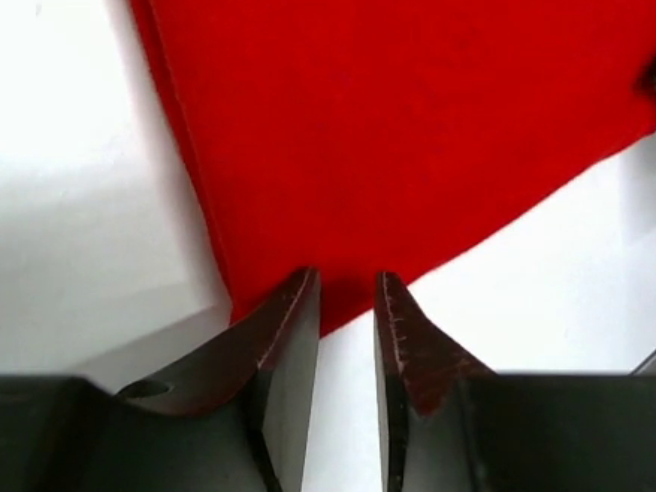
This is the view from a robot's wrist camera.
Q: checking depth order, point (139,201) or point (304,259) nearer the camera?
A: Point (139,201) is nearer.
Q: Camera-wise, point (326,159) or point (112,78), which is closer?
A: Point (112,78) is closest.
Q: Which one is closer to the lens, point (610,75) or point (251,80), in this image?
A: Point (251,80) is the nearer one.
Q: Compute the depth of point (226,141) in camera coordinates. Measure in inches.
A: Its depth is about 5.3 in.
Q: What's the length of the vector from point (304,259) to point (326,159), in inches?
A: Somewhere around 1.1 in.
